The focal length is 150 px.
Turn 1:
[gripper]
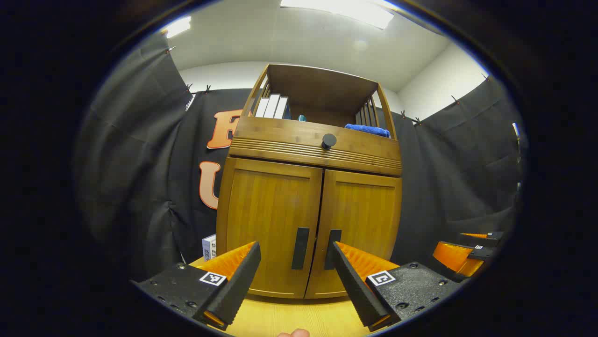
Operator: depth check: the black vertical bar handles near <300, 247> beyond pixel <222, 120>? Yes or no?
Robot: No.
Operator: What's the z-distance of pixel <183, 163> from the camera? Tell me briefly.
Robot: I'd say 72.0 cm.
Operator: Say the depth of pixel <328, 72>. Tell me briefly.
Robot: Around 54.7 cm.
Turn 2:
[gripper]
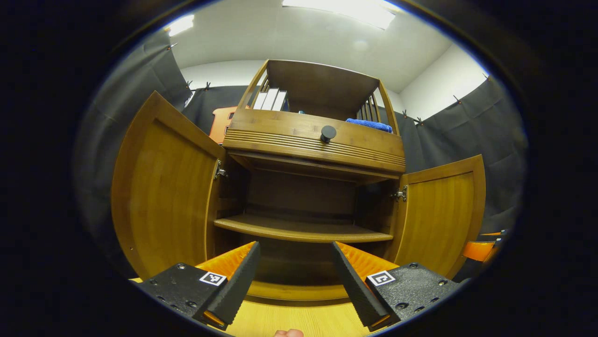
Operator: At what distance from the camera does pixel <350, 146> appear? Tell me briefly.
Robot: That's 38.4 cm.
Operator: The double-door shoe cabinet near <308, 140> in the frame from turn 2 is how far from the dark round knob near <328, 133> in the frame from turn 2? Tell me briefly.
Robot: 5.6 cm or so.
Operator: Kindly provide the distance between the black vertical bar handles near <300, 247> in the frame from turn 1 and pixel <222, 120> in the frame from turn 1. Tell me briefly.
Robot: 89.3 cm or so.
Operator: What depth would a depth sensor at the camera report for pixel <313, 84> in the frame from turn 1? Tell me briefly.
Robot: It's about 63.6 cm away.
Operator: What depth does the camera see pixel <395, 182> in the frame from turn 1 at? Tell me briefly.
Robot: 38.7 cm, roughly.
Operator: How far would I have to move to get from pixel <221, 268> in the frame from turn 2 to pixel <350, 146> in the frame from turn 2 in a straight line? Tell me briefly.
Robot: It's about 39.9 cm.
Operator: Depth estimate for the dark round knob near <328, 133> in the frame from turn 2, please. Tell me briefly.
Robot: Approximately 36.0 cm.
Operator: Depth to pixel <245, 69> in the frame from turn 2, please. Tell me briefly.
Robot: Around 134.0 cm.
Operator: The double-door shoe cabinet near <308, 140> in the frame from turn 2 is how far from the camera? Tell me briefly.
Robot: Maybe 38.3 cm.
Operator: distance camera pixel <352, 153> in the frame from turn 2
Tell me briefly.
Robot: Looks like 37.9 cm.
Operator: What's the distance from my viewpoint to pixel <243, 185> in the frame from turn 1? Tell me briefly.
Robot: Pixel <243, 185> in the frame from turn 1 sits about 36.5 cm away.
